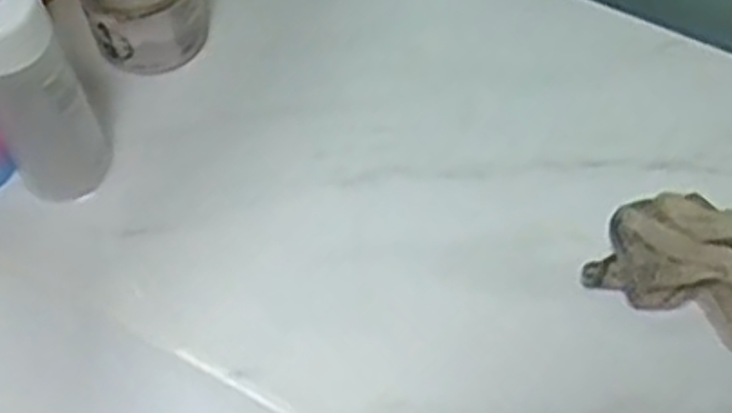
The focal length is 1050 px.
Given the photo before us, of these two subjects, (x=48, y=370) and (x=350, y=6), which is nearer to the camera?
(x=48, y=370)

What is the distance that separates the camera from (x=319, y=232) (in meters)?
0.53

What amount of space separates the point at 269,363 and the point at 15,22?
195mm

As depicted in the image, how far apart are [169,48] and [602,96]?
23.9cm

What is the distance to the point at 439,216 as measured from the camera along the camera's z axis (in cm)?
53.5

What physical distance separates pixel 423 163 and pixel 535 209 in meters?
0.06

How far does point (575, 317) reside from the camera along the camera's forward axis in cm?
50.3

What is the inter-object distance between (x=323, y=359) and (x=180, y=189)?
12.4 centimetres

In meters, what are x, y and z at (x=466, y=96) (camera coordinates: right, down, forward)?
(0.056, -0.061, 0.578)

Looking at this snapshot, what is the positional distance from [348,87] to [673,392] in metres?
0.23

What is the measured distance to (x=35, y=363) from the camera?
1.733 feet

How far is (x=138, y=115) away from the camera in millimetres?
577

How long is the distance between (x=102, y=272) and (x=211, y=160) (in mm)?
85

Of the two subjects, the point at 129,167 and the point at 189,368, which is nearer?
the point at 189,368

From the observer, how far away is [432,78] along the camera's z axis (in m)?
0.58

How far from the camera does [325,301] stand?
513 mm

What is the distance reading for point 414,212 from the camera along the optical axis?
0.54 metres

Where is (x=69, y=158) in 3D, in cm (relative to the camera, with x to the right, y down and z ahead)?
(-15.4, -2.5, 53.9)

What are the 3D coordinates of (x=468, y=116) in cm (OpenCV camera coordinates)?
(5.6, -4.9, 57.2)

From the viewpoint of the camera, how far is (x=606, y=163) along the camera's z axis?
0.55 m

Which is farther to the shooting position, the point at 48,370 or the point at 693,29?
the point at 693,29
